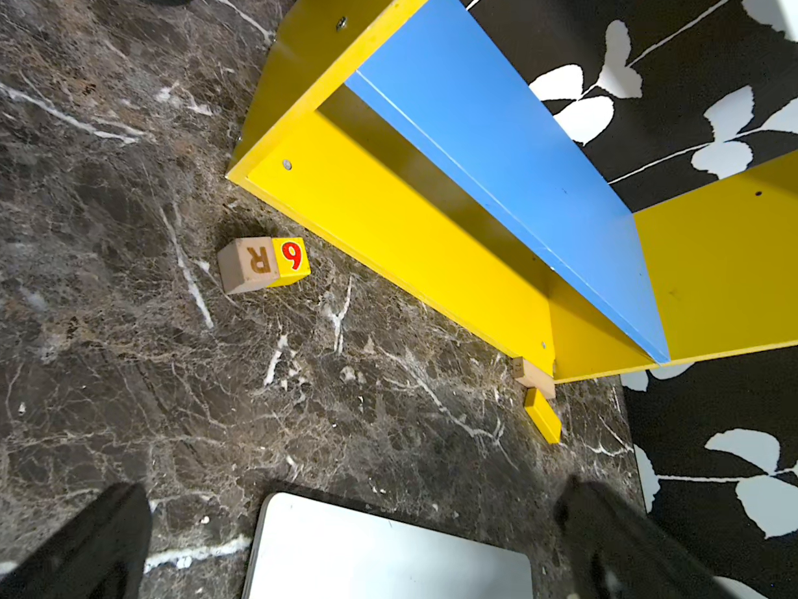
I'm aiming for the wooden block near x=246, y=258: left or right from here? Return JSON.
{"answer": "left"}
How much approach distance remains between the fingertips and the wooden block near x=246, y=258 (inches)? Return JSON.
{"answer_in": 7.9}
